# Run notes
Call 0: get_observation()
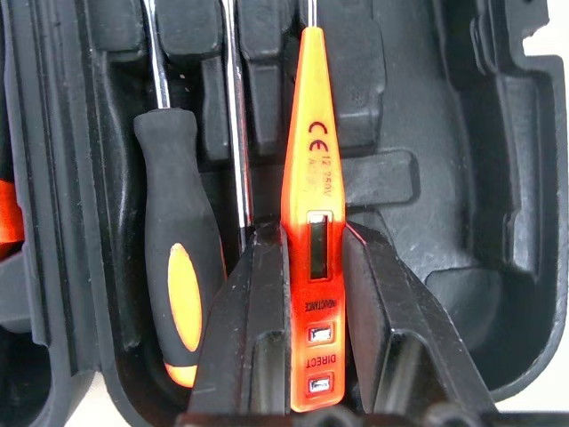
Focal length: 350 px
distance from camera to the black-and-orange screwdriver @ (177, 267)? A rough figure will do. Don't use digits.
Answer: ten centimetres
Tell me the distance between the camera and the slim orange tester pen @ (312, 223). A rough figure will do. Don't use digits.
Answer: nine centimetres
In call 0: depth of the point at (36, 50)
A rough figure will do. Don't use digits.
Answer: nine centimetres
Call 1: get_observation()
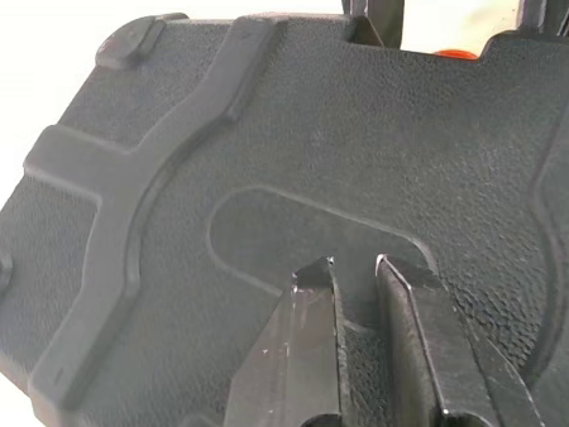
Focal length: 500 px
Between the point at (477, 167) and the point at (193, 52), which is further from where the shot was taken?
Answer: the point at (193, 52)
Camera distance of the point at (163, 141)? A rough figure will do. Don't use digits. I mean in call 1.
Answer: seventeen centimetres
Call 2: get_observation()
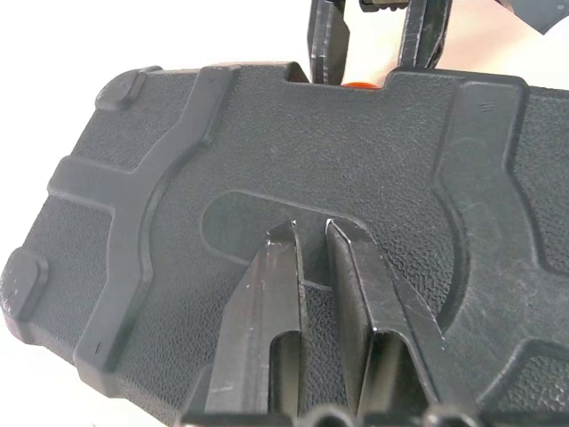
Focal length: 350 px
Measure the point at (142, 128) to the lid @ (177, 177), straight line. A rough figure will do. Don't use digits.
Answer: four centimetres
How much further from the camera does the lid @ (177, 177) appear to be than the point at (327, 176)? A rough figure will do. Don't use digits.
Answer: three centimetres
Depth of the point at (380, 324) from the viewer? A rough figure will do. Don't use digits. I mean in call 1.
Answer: ten centimetres
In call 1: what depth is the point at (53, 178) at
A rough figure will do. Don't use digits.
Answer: nineteen centimetres
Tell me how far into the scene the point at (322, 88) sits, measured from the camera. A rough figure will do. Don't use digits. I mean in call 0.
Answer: ten centimetres
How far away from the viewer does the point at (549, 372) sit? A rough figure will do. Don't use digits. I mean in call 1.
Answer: nine centimetres
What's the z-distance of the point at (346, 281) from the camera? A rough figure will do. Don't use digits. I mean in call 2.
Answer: seven centimetres
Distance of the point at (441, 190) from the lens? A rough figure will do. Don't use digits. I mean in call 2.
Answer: eleven centimetres
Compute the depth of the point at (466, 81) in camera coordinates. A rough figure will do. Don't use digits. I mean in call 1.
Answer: thirteen centimetres
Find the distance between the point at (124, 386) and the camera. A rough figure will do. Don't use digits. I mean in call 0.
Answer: ten centimetres
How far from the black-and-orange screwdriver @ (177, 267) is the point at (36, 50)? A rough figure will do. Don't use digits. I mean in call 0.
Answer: seven centimetres
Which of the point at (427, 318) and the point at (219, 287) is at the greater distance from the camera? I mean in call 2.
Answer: the point at (219, 287)
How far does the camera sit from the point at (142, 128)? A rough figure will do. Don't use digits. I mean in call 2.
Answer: seventeen centimetres
